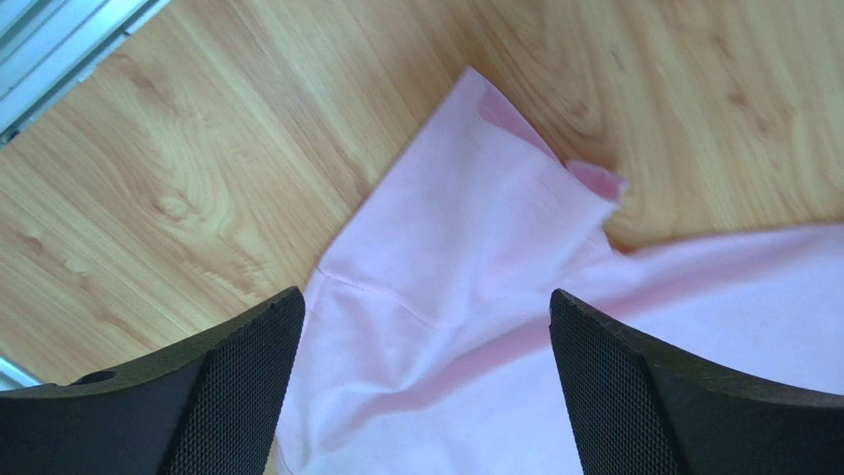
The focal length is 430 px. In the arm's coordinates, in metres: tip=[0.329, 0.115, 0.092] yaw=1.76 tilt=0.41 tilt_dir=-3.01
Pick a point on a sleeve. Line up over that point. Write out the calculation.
Sleeve: pixel (476, 218)
Where the gripper would land: (423, 203)
Gap right in the image ≈ 0.028 m
Gap up in the image ≈ -0.008 m
Image right, in the arm's axes = (cos(yaw), sin(yaw)) = (cos(1.76), sin(1.76)) = (-0.188, 0.982)
Image up, in the arm's axes = (-sin(yaw), cos(yaw)) = (-0.982, -0.188)
Move = gap right * image right + gap up * image up = 0.028 * (-0.188, 0.982) + (-0.008) * (-0.982, -0.188) = (0.003, 0.029) m
Target = tip + move = (0.329, 0.115) + (0.003, 0.029) = (0.332, 0.144) m
Distance to move = sqrt(0.003^2 + 0.029^2) = 0.029 m
Lined up already (within 0.02 m)? 0.029 >= 0.02, so no
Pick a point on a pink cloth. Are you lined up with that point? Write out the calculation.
Pink cloth: pixel (426, 393)
Where the gripper would land: (423, 203)
Gap right in the image ≈ 0.003 m
Gap up in the image ≈ -0.141 m
Image right, in the arm's axes = (cos(yaw), sin(yaw)) = (cos(1.76), sin(1.76)) = (-0.188, 0.982)
Image up, in the arm's axes = (-sin(yaw), cos(yaw)) = (-0.982, -0.188)
Move = gap right * image right + gap up * image up = 0.003 * (-0.188, 0.982) + (-0.141) * (-0.982, -0.188) = (0.138, 0.029) m
Target = tip + move = (0.329, 0.115) + (0.138, 0.029) = (0.467, 0.144) m
Distance to move = sqrt(0.138^2 + 0.029^2) = 0.141 m
Lined up (within 0.02 m)? 0.141 >= 0.02, so no
